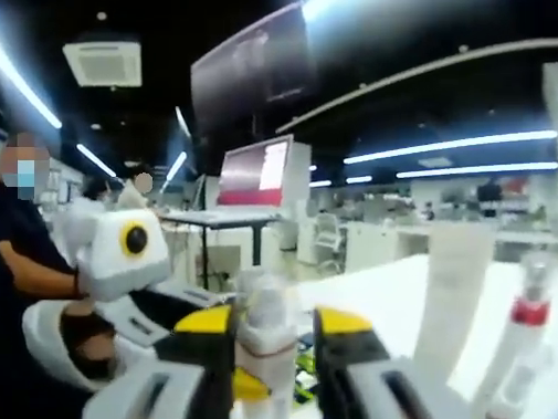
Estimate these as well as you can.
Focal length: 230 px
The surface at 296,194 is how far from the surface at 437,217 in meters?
3.30 metres
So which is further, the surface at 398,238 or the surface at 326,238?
the surface at 326,238
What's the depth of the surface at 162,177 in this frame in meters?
4.75 metres
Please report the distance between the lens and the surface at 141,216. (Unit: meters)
0.16 metres
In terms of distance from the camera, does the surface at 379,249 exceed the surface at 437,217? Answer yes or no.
no
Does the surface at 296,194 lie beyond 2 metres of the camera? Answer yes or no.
yes
